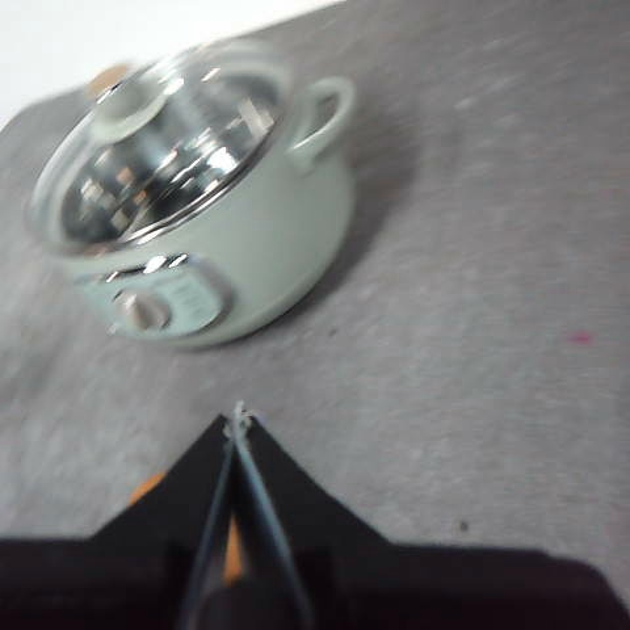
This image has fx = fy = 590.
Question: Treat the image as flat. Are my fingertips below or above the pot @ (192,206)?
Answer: Below.

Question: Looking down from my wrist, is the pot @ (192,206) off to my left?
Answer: Yes.

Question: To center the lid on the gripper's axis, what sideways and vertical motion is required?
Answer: 2.4 in left; 1.2 in up.

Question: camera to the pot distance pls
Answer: 14.7 in.

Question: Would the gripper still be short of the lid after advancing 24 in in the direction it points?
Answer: No.

